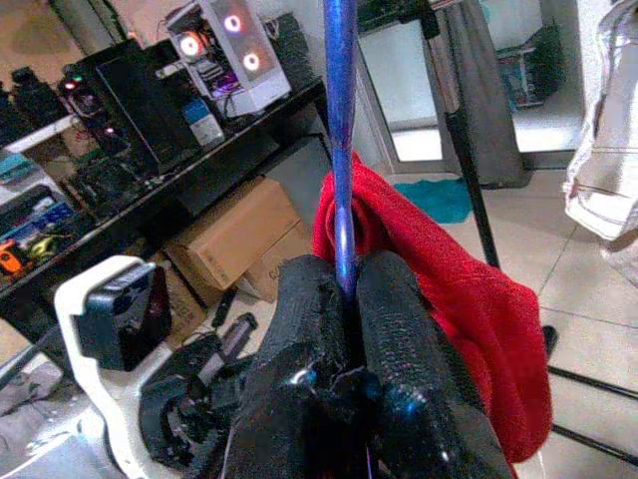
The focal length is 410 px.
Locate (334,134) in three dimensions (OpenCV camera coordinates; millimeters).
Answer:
(3, -19, 78)

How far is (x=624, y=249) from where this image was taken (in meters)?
0.539

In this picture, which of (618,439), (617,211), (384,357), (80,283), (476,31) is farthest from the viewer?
(476,31)

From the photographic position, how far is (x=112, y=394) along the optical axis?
0.186 m

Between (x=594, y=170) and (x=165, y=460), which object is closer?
(x=165, y=460)

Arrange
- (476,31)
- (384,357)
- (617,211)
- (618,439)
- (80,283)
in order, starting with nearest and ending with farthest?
(384,357) < (80,283) < (617,211) < (618,439) < (476,31)

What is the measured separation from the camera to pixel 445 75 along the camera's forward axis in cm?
63.3

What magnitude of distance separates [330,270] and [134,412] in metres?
0.156

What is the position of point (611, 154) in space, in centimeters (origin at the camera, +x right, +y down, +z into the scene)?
(41.7, -10.9, 57.3)

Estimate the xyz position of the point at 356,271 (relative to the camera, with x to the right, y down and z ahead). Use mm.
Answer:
(8, 8, 85)

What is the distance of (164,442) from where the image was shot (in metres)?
0.181

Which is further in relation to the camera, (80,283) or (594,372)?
(594,372)

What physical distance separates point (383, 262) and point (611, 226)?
0.607m

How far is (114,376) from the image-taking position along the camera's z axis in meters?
0.190

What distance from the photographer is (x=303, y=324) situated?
0.066 meters

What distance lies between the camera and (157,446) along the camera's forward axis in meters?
0.182

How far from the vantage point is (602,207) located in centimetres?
57.8

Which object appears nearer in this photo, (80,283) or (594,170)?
(80,283)

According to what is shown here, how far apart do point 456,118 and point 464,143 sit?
48 mm

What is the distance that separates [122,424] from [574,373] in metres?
1.011

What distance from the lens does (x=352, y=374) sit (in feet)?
0.201

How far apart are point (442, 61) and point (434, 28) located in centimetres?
4.9
